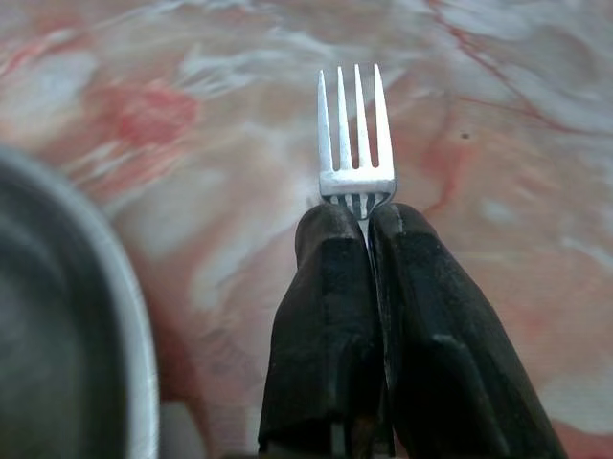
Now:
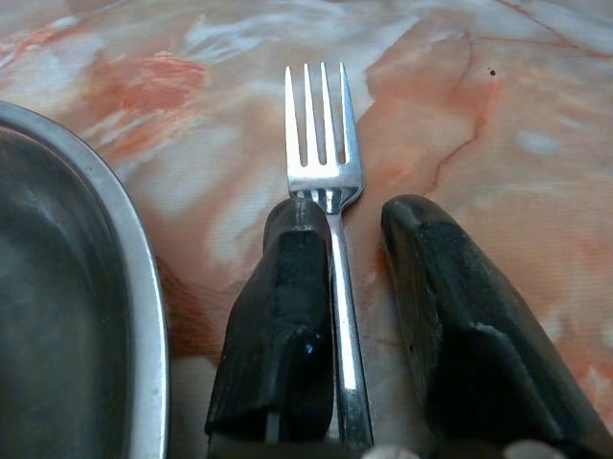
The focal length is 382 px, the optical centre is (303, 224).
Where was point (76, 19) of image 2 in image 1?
[73, 33]
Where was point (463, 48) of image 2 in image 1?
[441, 107]
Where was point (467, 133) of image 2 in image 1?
[436, 196]
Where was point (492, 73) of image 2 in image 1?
[465, 136]
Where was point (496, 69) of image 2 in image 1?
[468, 132]
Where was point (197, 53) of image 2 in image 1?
[191, 85]
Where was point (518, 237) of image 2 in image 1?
hidden
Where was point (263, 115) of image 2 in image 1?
[251, 160]
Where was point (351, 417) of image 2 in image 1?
moved
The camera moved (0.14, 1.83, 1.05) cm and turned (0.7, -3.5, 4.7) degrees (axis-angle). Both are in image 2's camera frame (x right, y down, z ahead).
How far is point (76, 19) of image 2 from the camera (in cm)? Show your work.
Same point in image 1: (73, 33)
Lens distortion: small
With the camera's turn undone = (73, 33) rotated by (-0.7, 3.5, -4.7) degrees = (91, 63)
Shift in y = 63 − 19 = 44 px
Pixels from centre = 63 − 224 = -161 px
Depth = (focal length × move down − pixels from centre × move ahead) ÷ shift = (382 × 1.83 − (-161) × 1.05) ÷ 44 = (699.06 − (-169.05)) ÷ 44 = 868.11 ÷ 44 = 19.7 cm
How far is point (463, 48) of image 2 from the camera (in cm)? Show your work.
Same point in image 1: (441, 107)
Lens distortion: small
With the camera's turn undone = (441, 107) rotated by (-0.7, 3.5, -4.7) degrees = (457, 97)
Shift in y = 97 − 48 = 49 px
Pixels from centre = 97 − 224 = -127 px
Depth = (focal length × move down − pixels from centre × move ahead) ÷ shift = (382 × 1.83 − (-127) × 1.05) ÷ 49 = (699.06 − (-133.35)) ÷ 49 = 832.41 ÷ 49 = 17.0 cm
